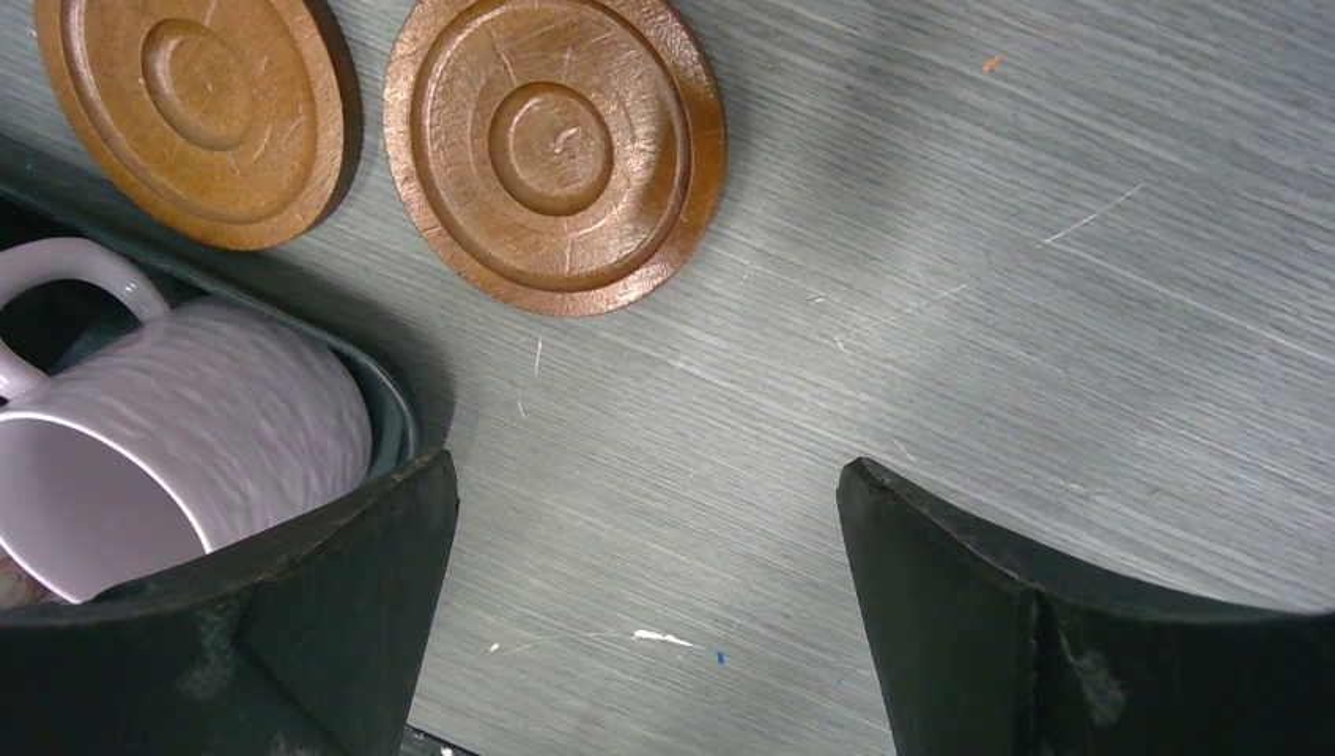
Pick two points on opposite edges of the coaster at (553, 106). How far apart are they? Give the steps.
Physical size ≈ 10.8 cm
Edges: (389, 158), (724, 158)
Size in the image = 724 - 389 = 335 px
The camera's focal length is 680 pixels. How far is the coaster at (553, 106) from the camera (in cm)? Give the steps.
Distance from the camera = focal length · physical size / size in the image = 680 · 10.8 / 335 = 21.9 cm
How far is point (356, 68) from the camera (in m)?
0.218
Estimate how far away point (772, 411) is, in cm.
24.9
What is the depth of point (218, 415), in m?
0.222
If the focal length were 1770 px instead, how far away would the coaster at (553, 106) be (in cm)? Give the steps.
Distance from the camera = focal length · physical size / size in the image = 1770 · 10.8 / 335 = 57.1 cm
